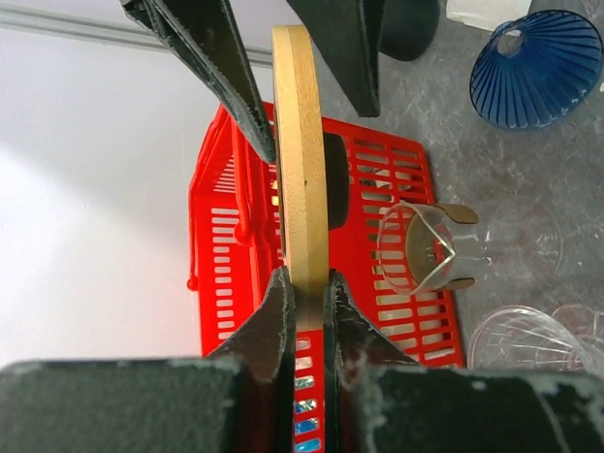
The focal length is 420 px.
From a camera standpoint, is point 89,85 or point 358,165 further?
point 89,85

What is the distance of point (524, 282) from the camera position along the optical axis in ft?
1.22

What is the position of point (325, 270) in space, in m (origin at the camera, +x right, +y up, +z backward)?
(0.007, -0.013, -0.125)

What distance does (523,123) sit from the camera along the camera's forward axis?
34.5cm

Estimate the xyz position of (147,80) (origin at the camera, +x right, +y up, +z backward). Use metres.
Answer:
(-0.294, 0.280, -0.810)

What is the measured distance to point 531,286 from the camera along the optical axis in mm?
365

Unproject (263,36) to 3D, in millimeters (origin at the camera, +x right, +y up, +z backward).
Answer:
(-80, 398, -878)

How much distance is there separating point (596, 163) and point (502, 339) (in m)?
0.18

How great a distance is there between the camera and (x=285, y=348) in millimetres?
81

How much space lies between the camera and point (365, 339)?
0.274 ft

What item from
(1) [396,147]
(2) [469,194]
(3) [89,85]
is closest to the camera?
(2) [469,194]

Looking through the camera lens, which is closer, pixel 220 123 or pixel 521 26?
pixel 521 26

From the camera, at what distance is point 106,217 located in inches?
27.41

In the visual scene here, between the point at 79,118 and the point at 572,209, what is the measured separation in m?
0.75

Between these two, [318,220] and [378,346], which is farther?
[318,220]

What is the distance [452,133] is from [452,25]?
0.391ft

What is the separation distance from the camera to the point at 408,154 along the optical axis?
0.48 meters

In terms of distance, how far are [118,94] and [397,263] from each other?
626 mm

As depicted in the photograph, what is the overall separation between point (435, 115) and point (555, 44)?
0.16m

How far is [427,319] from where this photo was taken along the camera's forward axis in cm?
42.3

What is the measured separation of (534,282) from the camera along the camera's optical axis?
14.27 inches

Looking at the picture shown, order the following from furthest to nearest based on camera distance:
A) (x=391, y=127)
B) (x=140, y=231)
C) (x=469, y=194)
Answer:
(x=140, y=231), (x=391, y=127), (x=469, y=194)

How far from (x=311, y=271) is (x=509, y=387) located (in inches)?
3.64
